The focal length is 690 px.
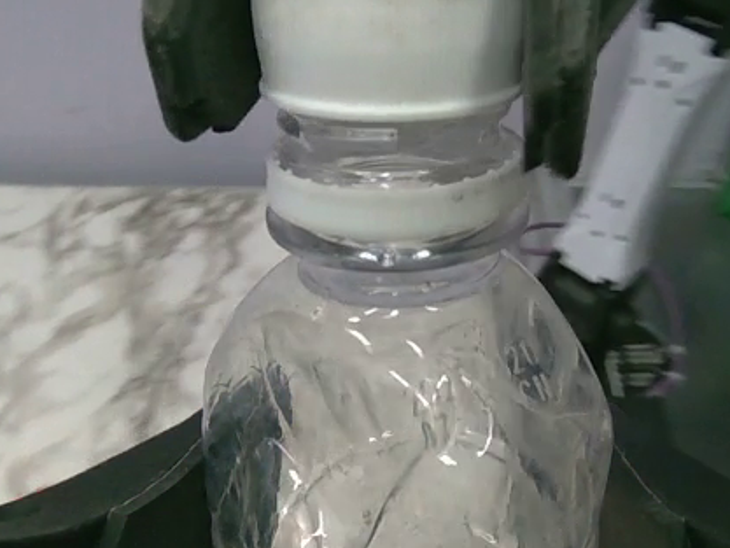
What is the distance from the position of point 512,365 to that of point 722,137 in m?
0.837

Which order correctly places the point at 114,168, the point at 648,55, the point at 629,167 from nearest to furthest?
the point at 648,55 → the point at 629,167 → the point at 114,168

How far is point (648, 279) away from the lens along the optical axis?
0.725 metres

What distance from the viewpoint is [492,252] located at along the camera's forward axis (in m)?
0.087

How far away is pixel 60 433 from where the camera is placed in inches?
24.67

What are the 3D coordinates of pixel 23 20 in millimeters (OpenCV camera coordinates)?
(-347, -260, 756)

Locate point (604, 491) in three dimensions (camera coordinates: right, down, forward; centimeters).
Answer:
(3.2, 2.9, 8.7)

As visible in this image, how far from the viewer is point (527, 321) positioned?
0.093 metres

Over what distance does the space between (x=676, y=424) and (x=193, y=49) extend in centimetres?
63.2

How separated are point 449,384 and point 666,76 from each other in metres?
0.425

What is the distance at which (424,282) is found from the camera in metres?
0.084

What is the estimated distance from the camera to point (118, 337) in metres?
0.698

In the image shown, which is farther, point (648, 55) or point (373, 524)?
point (648, 55)

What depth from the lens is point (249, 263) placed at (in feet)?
2.498

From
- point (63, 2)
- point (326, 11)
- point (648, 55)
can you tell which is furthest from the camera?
point (63, 2)

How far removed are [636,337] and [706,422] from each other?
106 mm

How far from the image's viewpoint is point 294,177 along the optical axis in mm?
80

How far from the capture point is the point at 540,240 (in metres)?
0.765

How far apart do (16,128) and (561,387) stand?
0.890 meters

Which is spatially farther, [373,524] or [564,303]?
[564,303]

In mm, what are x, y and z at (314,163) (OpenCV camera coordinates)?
(-5, -12, 78)

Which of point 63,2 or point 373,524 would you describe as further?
point 63,2

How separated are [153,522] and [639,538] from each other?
0.055 m
